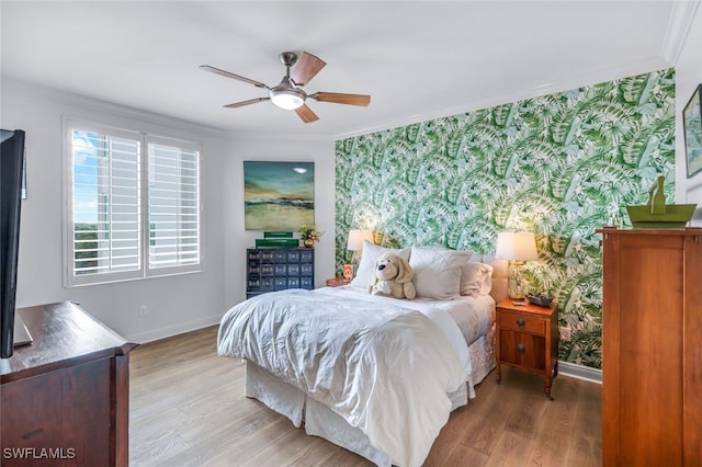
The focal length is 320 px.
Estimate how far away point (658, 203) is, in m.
1.66
